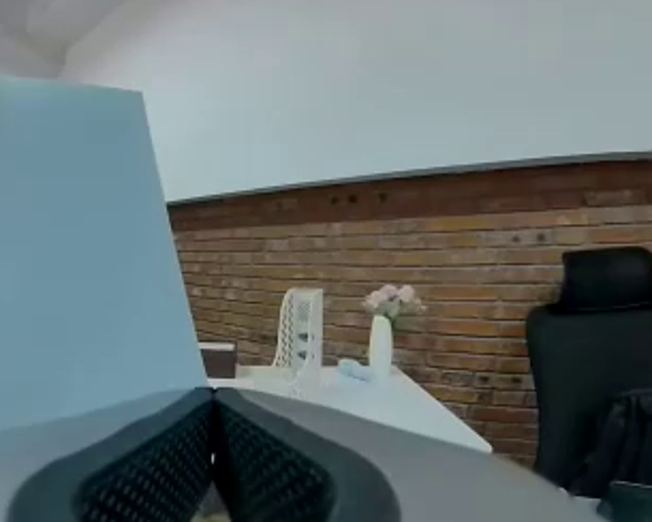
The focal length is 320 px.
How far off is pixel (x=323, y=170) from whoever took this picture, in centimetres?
115 cm
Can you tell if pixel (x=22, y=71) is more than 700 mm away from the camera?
yes
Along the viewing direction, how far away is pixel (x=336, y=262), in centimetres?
128 cm
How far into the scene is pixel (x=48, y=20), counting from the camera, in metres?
1.48 m
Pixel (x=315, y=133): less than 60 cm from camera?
no
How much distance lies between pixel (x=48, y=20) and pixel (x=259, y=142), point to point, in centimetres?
230 cm
